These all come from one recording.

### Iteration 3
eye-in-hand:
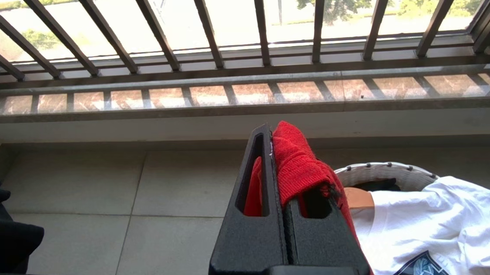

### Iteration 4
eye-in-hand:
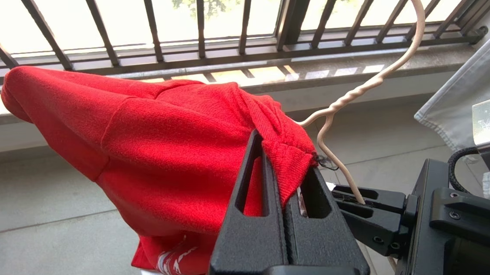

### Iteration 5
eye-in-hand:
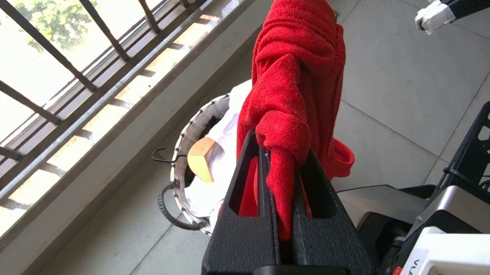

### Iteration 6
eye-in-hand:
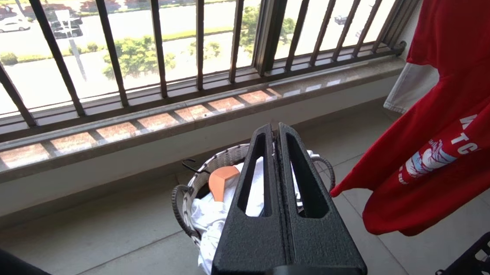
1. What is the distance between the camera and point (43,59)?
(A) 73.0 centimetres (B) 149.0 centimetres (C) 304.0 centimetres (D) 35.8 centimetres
A
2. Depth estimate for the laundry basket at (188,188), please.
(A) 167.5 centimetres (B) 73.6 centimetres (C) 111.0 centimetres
B
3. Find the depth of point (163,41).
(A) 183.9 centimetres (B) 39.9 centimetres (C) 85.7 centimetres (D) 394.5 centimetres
C
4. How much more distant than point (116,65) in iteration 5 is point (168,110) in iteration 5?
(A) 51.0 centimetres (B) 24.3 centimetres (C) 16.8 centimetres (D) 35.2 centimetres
C
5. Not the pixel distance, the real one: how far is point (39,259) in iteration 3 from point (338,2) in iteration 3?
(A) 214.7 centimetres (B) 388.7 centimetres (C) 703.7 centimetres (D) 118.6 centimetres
D
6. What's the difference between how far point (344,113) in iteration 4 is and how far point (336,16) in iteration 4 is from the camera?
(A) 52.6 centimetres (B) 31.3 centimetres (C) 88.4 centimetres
B
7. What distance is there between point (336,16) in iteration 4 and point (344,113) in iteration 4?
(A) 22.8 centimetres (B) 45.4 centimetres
B
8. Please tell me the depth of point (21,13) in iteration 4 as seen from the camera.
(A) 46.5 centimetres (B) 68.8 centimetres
B
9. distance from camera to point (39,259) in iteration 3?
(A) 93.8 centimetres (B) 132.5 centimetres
A
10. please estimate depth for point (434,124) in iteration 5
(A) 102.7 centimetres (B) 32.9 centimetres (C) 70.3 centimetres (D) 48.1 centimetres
A
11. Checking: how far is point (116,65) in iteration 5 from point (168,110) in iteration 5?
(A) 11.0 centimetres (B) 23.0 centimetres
B
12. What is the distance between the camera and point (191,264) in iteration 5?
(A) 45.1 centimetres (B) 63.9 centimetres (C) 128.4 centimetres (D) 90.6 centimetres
D
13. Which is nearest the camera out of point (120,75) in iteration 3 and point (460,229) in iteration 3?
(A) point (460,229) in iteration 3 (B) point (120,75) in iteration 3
A
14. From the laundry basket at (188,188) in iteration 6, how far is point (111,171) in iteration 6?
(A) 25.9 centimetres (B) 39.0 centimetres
B
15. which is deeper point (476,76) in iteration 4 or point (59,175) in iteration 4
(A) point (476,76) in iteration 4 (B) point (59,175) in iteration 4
B
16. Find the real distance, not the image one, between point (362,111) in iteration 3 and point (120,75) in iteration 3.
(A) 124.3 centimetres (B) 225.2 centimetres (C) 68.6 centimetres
C
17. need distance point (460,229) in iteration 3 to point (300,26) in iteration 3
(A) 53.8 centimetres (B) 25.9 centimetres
A
